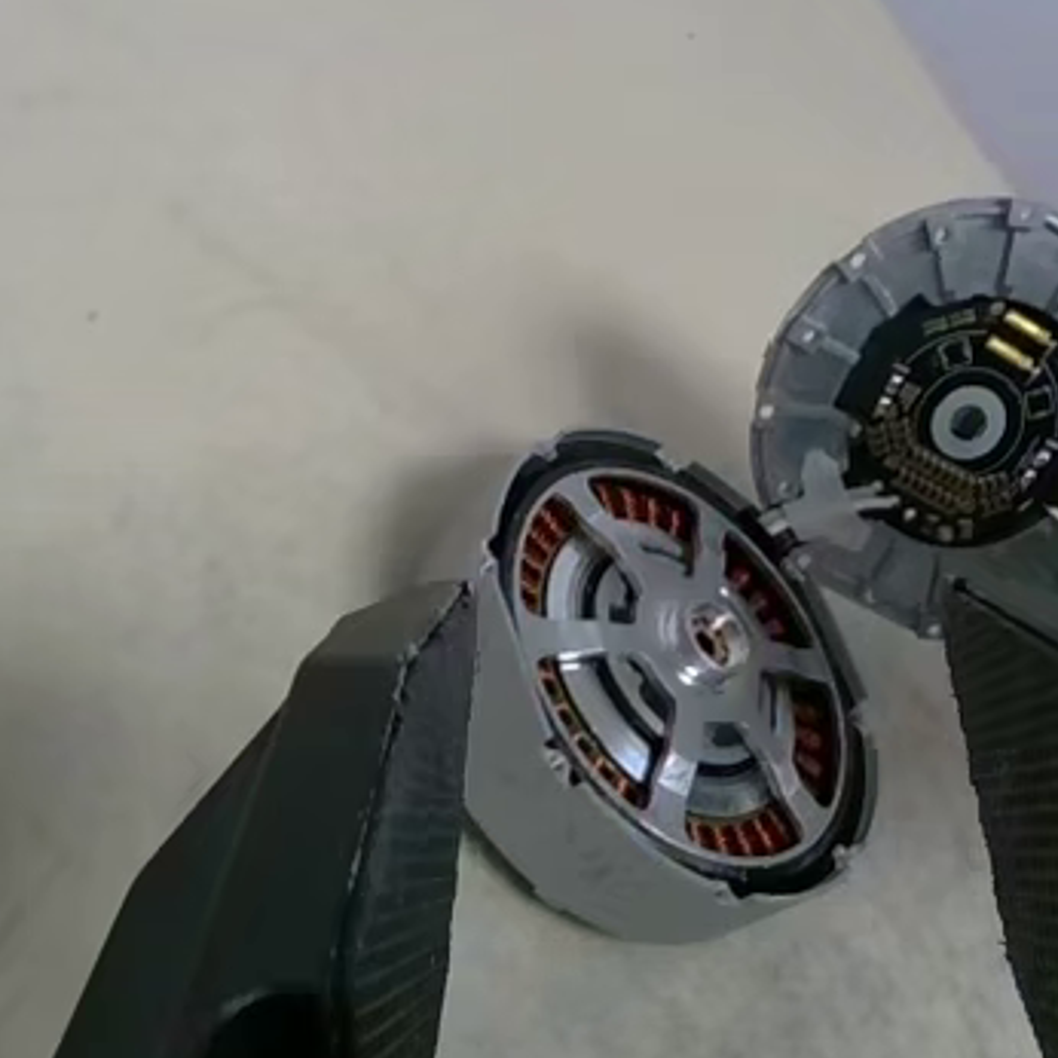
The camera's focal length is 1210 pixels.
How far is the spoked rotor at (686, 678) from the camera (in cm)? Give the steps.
Real size ~ 7.6 cm
Opposite edges: (587, 465), (776, 870)
Apparent size = sqrt((776 - 587)**2 + (870 - 465)**2) = 447 px
Distance = focal length * real size / apparent size = 1210 * 7.6 / 447 = 20.6 cm
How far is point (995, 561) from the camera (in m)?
0.236
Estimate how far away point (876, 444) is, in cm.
23.7
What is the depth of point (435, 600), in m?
0.101
